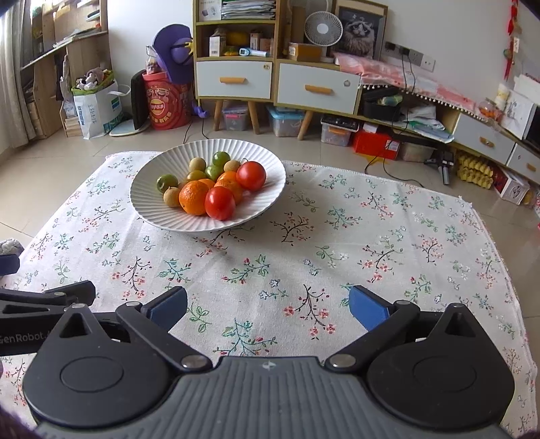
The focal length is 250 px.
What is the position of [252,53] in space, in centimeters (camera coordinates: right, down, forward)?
(-6.6, -77.0, 90.6)

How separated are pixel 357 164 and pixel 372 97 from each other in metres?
0.316

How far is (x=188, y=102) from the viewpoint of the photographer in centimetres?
121.2

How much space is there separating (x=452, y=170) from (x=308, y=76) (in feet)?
2.888

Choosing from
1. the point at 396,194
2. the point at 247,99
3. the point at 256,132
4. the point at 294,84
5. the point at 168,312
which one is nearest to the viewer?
the point at 168,312

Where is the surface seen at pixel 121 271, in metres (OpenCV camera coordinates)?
(-0.167, 0.048, 0.248)

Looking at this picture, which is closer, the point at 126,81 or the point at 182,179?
the point at 182,179

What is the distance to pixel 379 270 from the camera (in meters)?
0.265

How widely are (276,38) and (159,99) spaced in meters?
0.673

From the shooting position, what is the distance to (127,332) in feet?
0.235

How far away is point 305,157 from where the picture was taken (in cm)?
106.2

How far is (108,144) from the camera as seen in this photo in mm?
1141

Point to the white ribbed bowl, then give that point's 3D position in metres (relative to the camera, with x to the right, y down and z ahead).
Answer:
(152,209), at (-0.136, -0.023, 0.272)

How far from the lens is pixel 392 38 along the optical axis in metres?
0.882

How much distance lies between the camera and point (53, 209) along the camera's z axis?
785 millimetres

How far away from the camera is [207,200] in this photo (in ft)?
0.830

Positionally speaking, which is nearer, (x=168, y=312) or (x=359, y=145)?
(x=168, y=312)

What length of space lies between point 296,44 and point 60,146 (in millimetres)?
1563
